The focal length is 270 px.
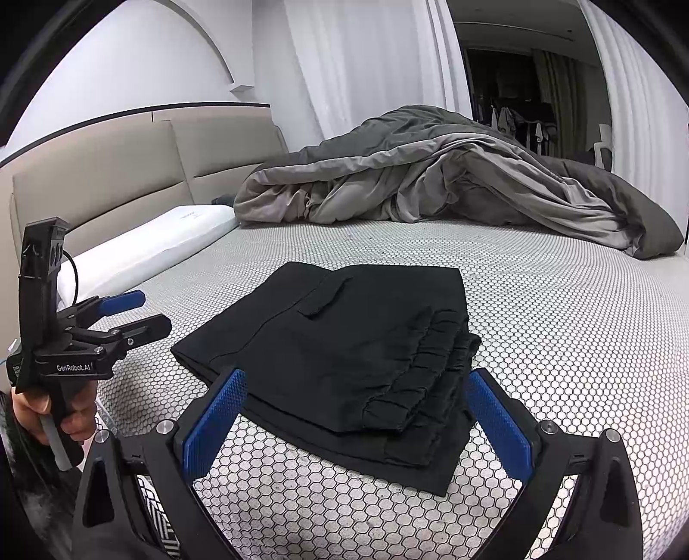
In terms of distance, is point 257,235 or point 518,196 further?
point 257,235

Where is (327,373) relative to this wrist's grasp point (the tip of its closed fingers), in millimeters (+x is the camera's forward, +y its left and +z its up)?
(148, 29, -48)

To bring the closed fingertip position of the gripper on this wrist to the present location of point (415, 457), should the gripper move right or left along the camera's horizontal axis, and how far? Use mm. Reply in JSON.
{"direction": "right", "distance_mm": 49}

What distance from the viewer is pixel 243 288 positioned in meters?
0.522

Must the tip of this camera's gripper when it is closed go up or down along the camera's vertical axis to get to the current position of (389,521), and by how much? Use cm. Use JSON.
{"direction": "down", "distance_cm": 13.1}

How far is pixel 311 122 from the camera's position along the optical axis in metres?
1.745

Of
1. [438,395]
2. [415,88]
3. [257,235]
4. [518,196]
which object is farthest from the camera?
[415,88]

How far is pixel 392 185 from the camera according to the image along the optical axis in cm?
77.9

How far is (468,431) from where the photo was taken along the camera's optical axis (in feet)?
0.633

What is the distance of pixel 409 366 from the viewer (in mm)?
269

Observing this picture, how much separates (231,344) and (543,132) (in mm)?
3897

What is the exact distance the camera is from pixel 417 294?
39.3 cm

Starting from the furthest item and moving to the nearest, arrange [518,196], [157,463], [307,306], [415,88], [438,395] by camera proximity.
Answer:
1. [415,88]
2. [518,196]
3. [307,306]
4. [438,395]
5. [157,463]

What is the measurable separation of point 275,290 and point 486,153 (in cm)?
62.4

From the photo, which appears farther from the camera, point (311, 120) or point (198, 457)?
point (311, 120)

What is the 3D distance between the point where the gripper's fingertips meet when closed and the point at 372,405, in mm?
120

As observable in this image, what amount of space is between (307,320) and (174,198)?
4.232 ft

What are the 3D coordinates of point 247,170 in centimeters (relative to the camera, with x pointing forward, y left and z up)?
(153.1, 69.9, 81.7)

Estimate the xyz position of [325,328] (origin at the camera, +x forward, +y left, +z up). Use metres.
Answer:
(0.350, 0.037, -0.044)

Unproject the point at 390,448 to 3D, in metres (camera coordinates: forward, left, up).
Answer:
(0.195, -0.031, -0.127)

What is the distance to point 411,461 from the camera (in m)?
0.179

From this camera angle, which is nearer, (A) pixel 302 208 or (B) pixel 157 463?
(B) pixel 157 463

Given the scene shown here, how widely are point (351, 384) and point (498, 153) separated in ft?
2.263

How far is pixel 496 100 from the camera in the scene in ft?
7.758

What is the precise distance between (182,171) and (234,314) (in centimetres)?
124.9

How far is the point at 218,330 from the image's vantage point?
1.260 feet

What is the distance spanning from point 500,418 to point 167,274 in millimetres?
899
